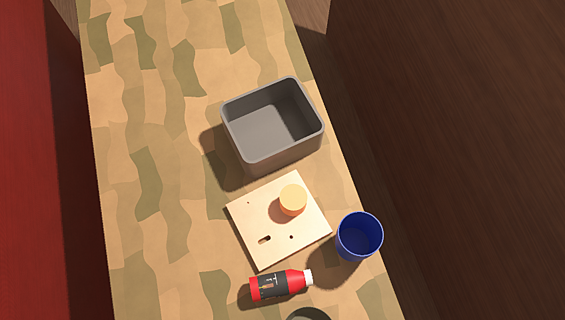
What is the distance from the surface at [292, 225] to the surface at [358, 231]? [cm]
13
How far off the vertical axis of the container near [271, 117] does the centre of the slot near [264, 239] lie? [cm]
23
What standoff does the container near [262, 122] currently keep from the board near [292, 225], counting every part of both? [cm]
2
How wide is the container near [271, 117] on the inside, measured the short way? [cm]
14
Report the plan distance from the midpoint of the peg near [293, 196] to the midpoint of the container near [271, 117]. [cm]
16
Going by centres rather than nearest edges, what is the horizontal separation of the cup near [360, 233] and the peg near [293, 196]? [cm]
14
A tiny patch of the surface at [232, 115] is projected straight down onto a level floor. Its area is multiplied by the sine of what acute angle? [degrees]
0
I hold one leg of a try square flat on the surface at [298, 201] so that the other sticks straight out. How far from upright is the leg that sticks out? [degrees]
0
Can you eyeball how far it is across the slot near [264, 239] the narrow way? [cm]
1
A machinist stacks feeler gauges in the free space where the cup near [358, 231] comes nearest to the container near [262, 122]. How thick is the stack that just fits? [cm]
17
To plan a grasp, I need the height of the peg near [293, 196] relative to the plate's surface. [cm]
4
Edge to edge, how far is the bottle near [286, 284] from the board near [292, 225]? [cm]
1
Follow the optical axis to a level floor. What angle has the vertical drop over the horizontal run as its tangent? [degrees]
67
